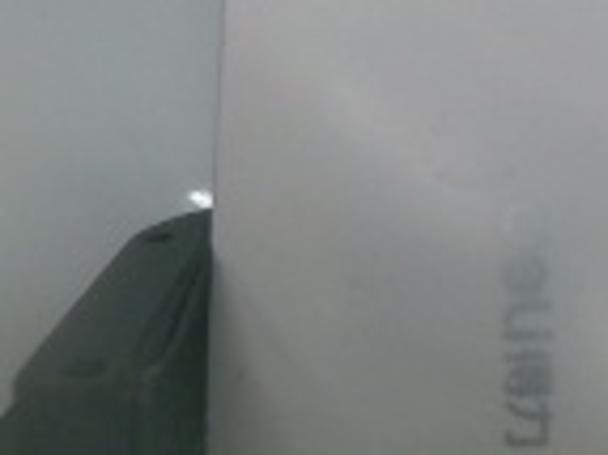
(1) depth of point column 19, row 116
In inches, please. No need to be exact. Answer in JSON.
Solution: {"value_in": 7}
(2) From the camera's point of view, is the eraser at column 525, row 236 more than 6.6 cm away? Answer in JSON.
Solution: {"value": true}
